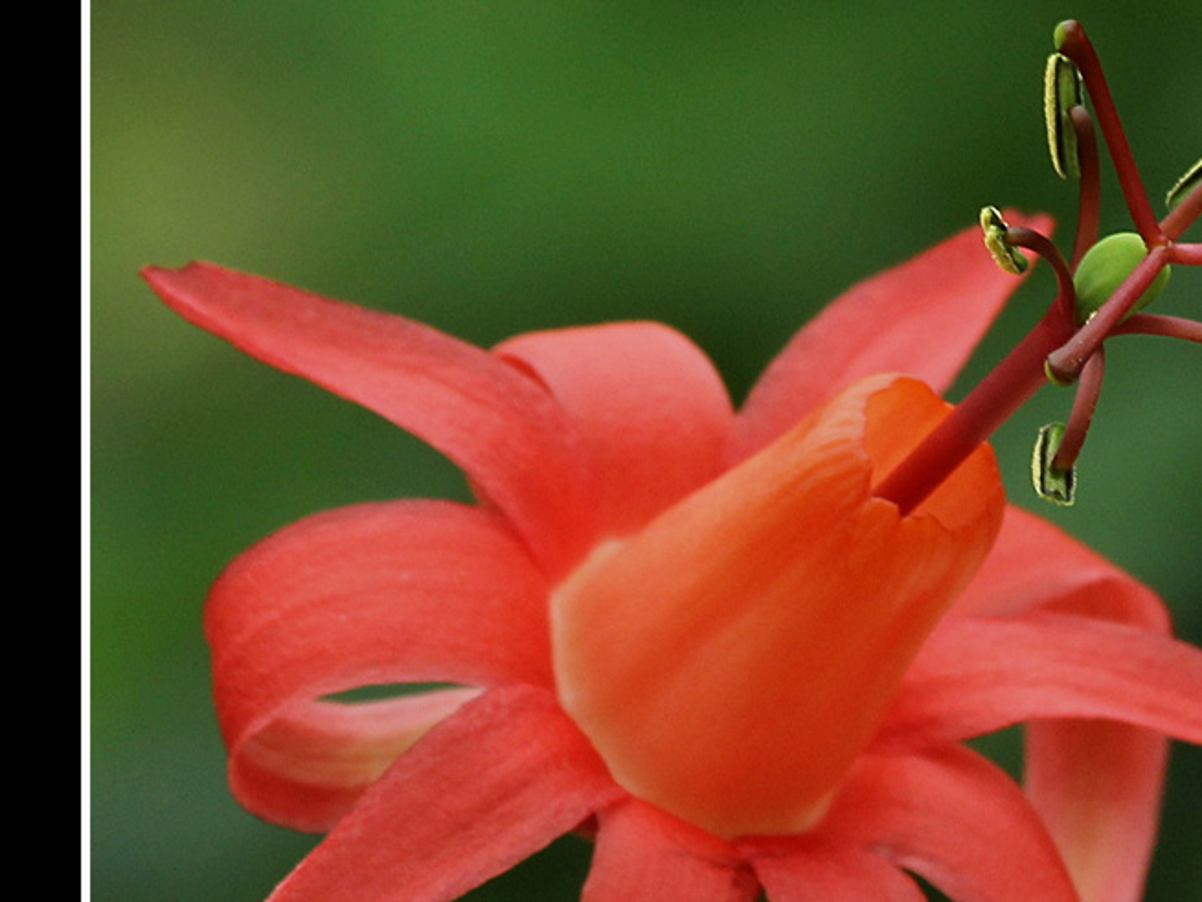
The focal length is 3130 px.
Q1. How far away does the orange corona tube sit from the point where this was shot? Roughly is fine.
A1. 15 cm.

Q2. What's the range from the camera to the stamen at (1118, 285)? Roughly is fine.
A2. 15 cm.

